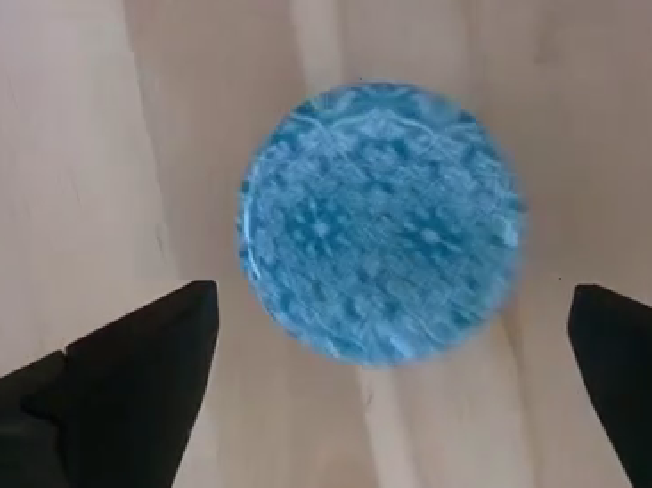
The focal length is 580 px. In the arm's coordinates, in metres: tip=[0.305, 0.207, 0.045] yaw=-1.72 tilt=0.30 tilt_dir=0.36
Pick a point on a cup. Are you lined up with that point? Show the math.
Cup: pixel (380, 219)
Going straight down, the gripper lands at: (394, 293)
Gap right in the image ≈ -0.002 m
Gap up in the image ≈ 0.016 m
Image right, in the arm's axes = (cos(yaw), sin(yaw)) = (cos(-1.72), sin(-1.72)) = (-0.149, -0.989)
Image up, in the arm's axes = (-sin(yaw), cos(yaw)) = (0.989, -0.149)
Move = gap right * image right + gap up * image up = -0.002 * (-0.149, -0.989) + 0.016 * (0.989, -0.149) = (0.016, 0.000) m
New position = tip + move = (0.305, 0.207) + (0.016, 0.000) = (0.321, 0.207) m
Length of the move = sqrt(0.016^2 + 0.000^2) = 0.016 m
Lined up (within 0.02 m)? 0.016 < 0.02, so yes
